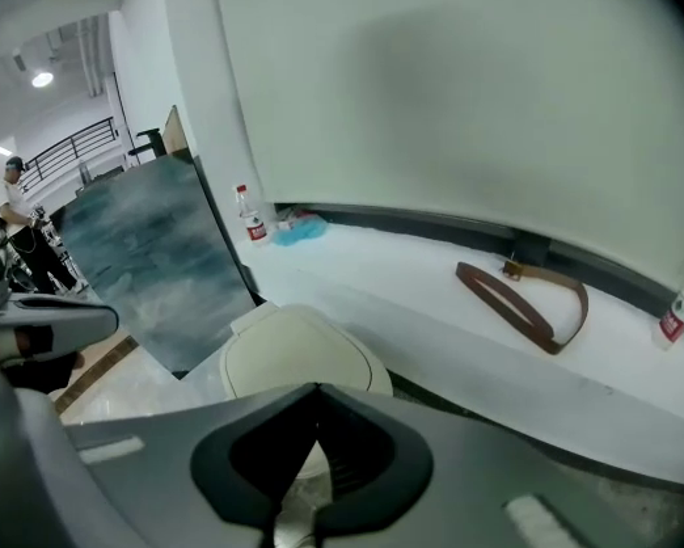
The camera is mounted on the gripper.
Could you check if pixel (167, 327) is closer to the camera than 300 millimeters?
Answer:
No
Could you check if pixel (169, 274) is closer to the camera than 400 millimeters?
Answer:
No
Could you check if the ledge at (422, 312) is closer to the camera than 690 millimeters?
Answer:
Yes
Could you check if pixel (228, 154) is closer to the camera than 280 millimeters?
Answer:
No
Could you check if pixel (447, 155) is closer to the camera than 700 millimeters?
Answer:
Yes
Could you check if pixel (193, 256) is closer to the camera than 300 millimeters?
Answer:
No
